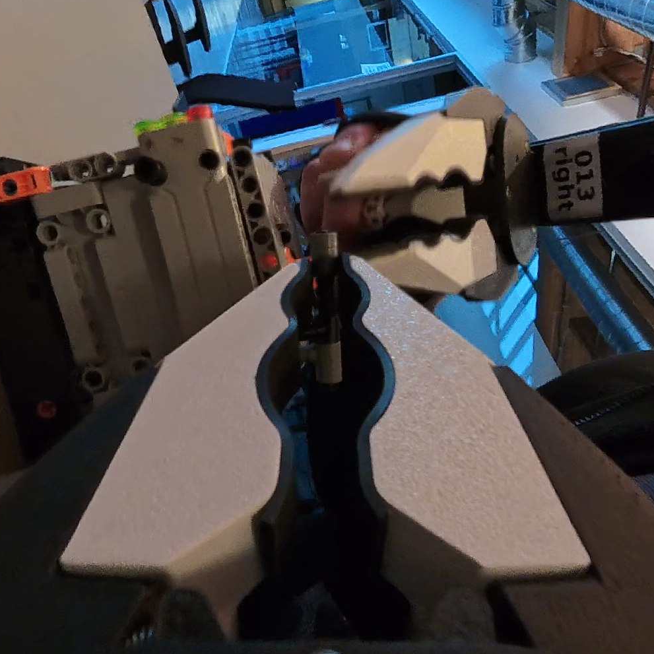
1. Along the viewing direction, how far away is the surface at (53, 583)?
6.2 centimetres.
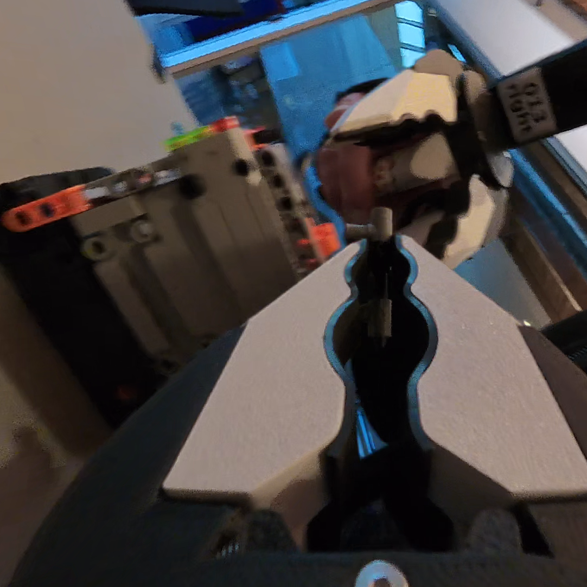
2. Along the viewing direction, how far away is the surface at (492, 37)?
290.4 centimetres.
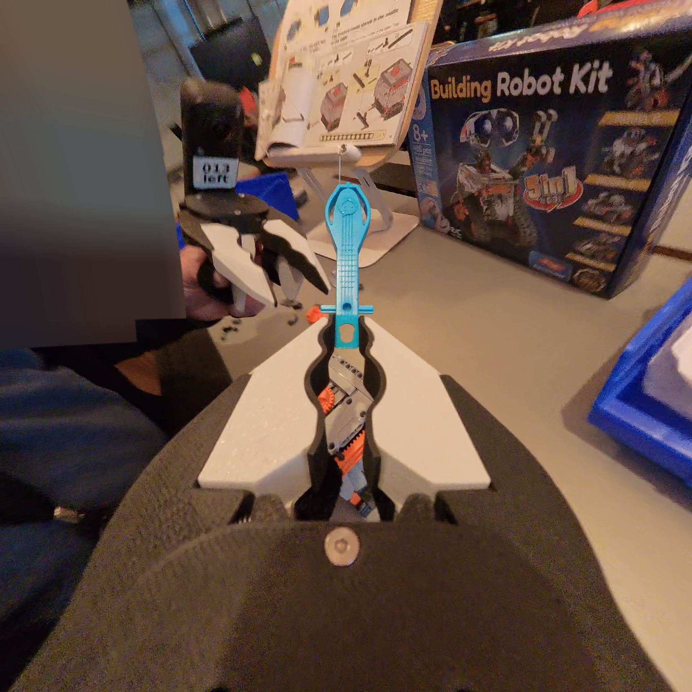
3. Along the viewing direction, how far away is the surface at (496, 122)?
30.8 centimetres.
